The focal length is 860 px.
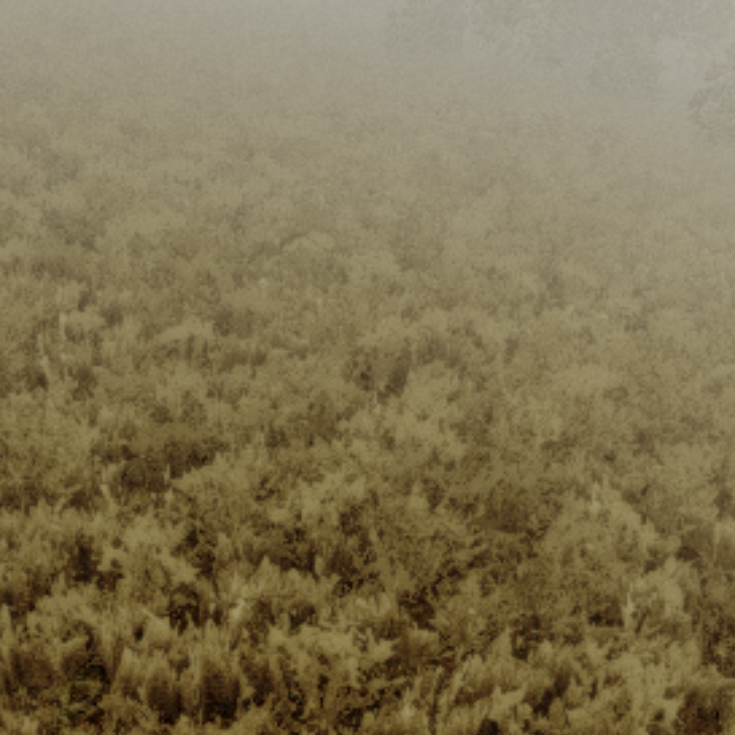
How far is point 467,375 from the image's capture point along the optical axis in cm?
829

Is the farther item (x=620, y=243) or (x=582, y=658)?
(x=620, y=243)

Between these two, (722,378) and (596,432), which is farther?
(722,378)

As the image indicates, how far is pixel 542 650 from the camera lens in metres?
4.59

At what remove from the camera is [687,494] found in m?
6.11

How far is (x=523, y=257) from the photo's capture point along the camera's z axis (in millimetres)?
10604

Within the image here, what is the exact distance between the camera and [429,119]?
21.2 metres

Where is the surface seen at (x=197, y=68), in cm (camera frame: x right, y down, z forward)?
(-412, -747, 2273)

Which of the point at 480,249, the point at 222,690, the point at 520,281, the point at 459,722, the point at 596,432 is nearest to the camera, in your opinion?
the point at 459,722

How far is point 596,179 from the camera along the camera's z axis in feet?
51.2

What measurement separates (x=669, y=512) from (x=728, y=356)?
3.18m

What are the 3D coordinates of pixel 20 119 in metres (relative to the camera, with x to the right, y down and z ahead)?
(-5.19, -3.74, 14.04)

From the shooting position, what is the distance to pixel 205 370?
7490mm

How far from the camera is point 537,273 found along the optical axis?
10.5 m

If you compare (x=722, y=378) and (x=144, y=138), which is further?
(x=144, y=138)

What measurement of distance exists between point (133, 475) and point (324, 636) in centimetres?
262

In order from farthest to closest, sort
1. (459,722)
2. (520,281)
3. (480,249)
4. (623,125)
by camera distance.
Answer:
(623,125) > (480,249) > (520,281) > (459,722)

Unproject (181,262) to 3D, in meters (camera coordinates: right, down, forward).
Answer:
(-1.71, -0.97, 8.46)

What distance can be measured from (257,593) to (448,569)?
1.15 meters

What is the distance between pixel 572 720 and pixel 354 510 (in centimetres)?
208

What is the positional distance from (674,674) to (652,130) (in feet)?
75.8

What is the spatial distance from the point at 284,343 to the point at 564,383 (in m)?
2.65

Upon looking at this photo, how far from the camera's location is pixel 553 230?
38.2ft
